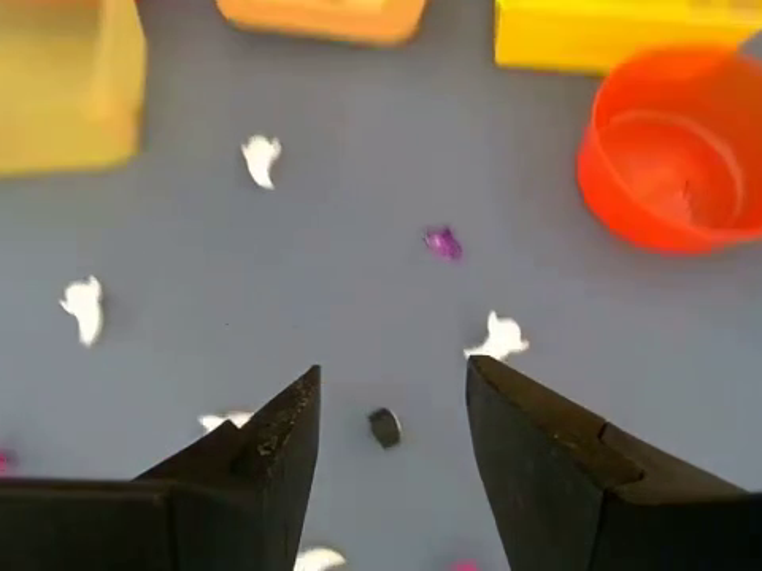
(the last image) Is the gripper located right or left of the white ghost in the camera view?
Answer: right
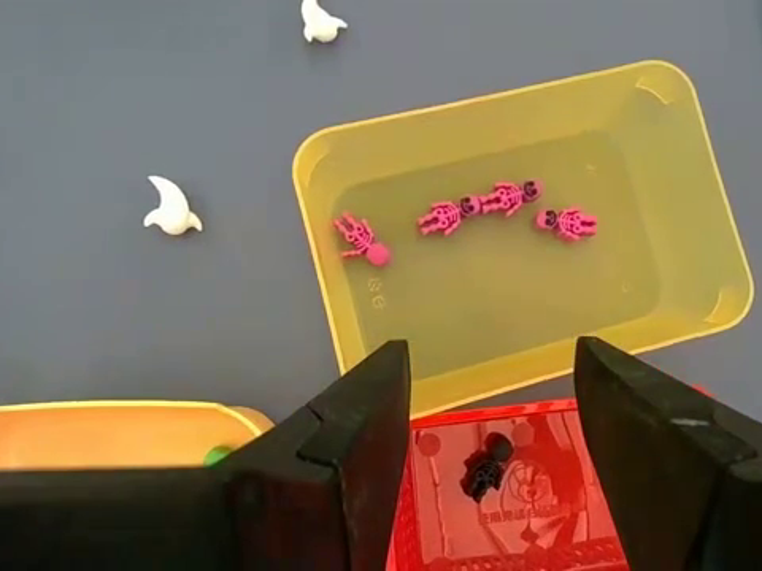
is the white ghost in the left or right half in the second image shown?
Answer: left
